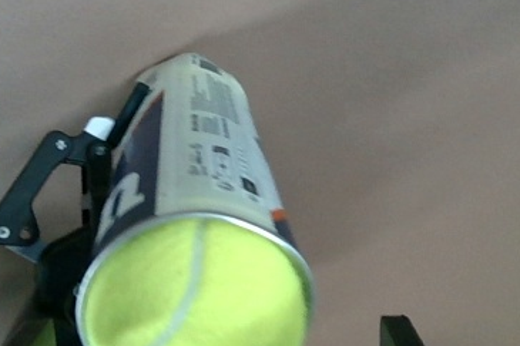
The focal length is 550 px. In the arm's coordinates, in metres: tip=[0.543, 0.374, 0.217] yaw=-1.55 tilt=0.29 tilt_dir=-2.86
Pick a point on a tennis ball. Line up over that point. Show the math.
Tennis ball: at (195, 321)
Where the gripper would land: (219, 326)
Gap right in the image ≈ -0.007 m
Gap up in the image ≈ 0.011 m
Image right, in the arm's axes = (cos(yaw), sin(yaw)) = (cos(-1.55), sin(-1.55)) = (0.021, -1.000)
Image up, in the arm's axes = (-sin(yaw), cos(yaw)) = (1.000, 0.021)
Move = gap right × image right + gap up × image up = -0.007 × (0.021, -1.000) + 0.011 × (1.000, 0.021) = (0.011, 0.007) m
Goal = tip + move = (0.543, 0.374) + (0.011, 0.007) = (0.554, 0.381) m
Distance to move = √(0.011² + 0.007²) = 0.013 m
Lined up already (within 0.02 m)? 0.013 < 0.02, so yes
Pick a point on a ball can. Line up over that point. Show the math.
Ball can: at (201, 158)
Where the gripper would land: (219, 326)
Gap right in the image ≈ -0.004 m
Gap up in the image ≈ 0.034 m
Image right, in the arm's axes = (cos(yaw), sin(yaw)) = (cos(-1.55), sin(-1.55)) = (0.021, -1.000)
Image up, in the arm's axes = (-sin(yaw), cos(yaw)) = (1.000, 0.021)
Move = gap right × image right + gap up × image up = -0.004 × (0.021, -1.000) + 0.034 × (1.000, 0.021) = (0.034, 0.005) m
Goal = tip + move = (0.543, 0.374) + (0.034, 0.005) = (0.577, 0.379) m
Distance to move = √(0.034² + 0.005²) = 0.034 m
Lined up already (within 0.02 m)? 0.034 ≥ 0.02, so no
